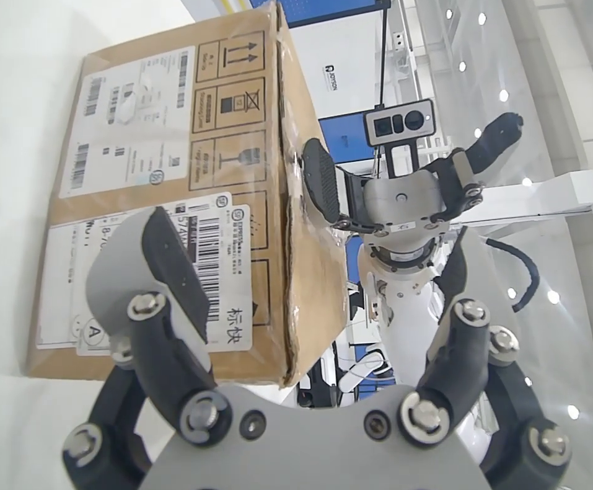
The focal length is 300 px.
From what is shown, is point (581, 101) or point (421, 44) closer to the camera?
point (581, 101)

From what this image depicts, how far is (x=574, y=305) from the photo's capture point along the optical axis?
5774mm

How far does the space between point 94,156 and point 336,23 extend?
2.67 m

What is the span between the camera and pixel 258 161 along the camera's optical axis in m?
0.17

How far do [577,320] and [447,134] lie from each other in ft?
17.61

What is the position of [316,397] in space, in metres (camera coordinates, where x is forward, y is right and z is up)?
(2.804, 0.184, -1.388)

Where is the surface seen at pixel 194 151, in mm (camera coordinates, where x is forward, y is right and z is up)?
(179, -62, 57)

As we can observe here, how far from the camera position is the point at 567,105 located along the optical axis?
5406mm

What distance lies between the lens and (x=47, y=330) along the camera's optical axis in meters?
0.18

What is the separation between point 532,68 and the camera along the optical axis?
6.11 metres

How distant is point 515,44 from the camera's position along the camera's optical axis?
6.17m

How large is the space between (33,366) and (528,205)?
7.59m

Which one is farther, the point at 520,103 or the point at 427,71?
the point at 427,71

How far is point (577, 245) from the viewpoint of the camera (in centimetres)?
587.3

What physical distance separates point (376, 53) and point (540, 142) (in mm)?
6148

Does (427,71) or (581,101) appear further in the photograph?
(427,71)

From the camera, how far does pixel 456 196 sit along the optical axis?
20.1 centimetres

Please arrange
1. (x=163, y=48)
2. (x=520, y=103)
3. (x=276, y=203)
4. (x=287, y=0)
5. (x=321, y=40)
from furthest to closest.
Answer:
(x=520, y=103) → (x=321, y=40) → (x=287, y=0) → (x=163, y=48) → (x=276, y=203)

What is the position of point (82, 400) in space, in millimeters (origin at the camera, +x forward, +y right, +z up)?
(218, -150, -109)

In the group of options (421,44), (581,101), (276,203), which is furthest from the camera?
(421,44)

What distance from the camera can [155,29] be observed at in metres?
0.31

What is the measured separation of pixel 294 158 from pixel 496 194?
24.561ft

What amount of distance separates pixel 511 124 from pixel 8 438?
0.34 metres
